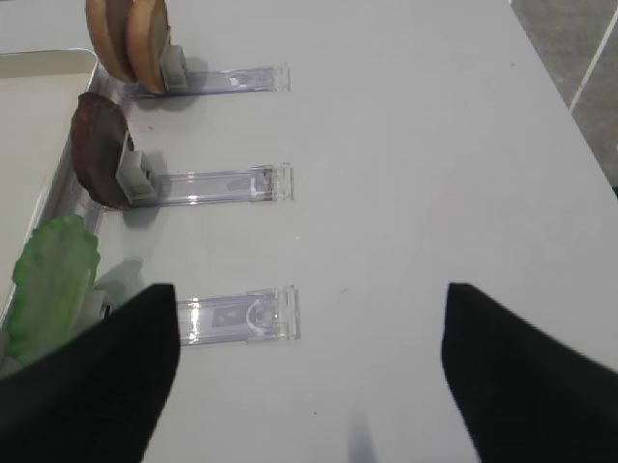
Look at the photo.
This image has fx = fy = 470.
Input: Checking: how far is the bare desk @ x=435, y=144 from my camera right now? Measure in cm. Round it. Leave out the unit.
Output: 44
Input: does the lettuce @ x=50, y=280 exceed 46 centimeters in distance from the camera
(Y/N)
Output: N
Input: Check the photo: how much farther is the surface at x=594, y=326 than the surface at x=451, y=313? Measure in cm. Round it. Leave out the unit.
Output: 21
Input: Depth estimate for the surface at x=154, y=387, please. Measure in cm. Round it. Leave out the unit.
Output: 10
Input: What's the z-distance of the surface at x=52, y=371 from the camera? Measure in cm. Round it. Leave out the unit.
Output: 8
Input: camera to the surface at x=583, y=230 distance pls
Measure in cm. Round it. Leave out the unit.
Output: 38
